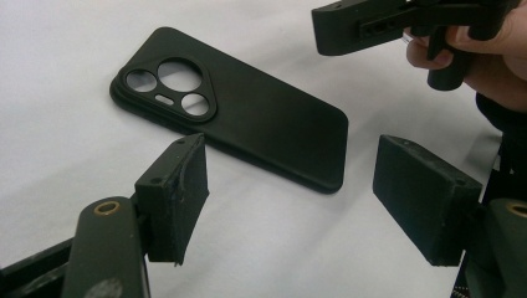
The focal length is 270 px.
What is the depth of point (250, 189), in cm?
17.1
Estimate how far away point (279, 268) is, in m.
0.155
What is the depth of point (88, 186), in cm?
14.0
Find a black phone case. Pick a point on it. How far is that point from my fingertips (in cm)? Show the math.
Where the fingertips would meet: pixel (287, 164), depth ≈ 11.2 cm
Black phone case: pixel (266, 122), depth ≈ 18.9 cm
Ahead = object depth - fingertip depth = 18.9 - 11.2 = 7.7 cm
Right of the fingertips ≈ -0.8 cm
Down from the fingertips ≈ -2.5 cm
Total distance = sqrt(ahead^2 + right^2 + down^2) = sqrt(7.7^2 + (-0.8)^2 + (-2.5)^2) = 8.1 cm
